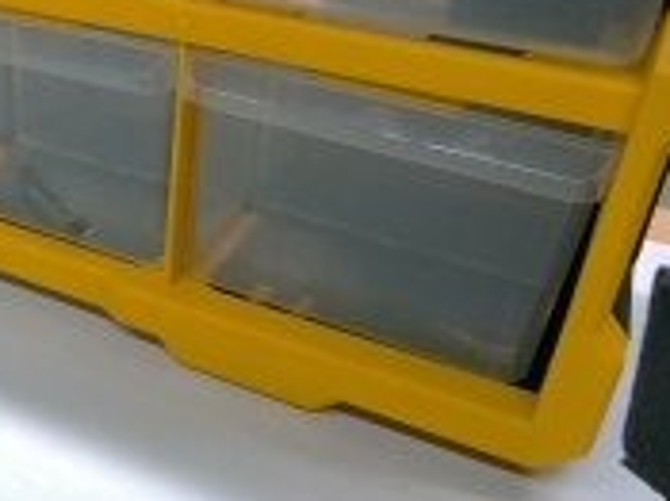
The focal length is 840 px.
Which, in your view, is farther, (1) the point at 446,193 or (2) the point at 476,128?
(1) the point at 446,193

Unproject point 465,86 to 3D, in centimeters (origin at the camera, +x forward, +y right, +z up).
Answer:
(21.7, 3.1, 4.1)

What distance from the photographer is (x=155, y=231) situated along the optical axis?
278 millimetres

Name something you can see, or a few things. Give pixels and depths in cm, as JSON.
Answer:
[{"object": "bottom drawers", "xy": [40, 124], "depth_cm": 27.9}]

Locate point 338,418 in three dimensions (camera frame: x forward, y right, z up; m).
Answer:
(0.269, 0.000, -0.053)

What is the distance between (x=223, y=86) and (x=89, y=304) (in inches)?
4.35

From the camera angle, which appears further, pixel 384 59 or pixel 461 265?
pixel 461 265

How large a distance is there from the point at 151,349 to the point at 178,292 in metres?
0.03

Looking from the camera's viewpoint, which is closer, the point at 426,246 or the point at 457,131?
the point at 457,131

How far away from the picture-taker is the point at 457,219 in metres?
0.24

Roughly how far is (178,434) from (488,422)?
90mm

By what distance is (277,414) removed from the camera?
0.869ft

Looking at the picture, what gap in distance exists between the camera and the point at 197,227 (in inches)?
10.72

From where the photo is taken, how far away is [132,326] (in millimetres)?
292

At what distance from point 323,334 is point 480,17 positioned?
105 millimetres

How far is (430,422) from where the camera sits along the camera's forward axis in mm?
256

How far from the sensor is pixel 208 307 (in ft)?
0.88

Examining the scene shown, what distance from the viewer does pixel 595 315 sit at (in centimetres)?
22.8
